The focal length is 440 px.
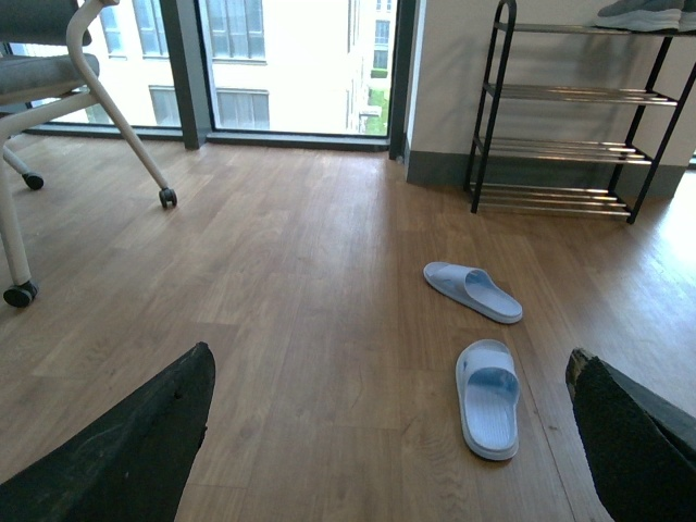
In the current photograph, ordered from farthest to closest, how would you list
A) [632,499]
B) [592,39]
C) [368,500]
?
1. [592,39]
2. [368,500]
3. [632,499]

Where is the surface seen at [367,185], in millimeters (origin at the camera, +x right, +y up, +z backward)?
(67, 287, -1524)

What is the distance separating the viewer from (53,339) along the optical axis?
811 millimetres

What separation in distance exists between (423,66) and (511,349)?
3.074 ft

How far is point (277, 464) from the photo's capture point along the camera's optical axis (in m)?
0.614

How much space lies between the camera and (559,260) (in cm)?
109.4

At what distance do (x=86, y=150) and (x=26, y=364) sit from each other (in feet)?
4.365

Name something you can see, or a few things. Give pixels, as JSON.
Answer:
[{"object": "chair", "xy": [65, 77]}, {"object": "grey shoe", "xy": [643, 14]}]

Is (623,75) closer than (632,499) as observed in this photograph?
No

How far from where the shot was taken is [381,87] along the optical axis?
77.23 inches

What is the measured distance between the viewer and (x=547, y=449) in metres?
0.087

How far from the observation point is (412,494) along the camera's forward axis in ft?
1.917

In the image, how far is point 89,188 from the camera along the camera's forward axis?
1.446 meters

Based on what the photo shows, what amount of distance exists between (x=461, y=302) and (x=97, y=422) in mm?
909

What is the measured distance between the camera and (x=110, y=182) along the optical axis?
4.920 feet

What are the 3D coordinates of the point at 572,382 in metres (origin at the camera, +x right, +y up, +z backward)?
(0.049, -0.025, -0.094)

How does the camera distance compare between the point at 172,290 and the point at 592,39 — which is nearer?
the point at 172,290

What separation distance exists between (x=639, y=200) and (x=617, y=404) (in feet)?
4.961
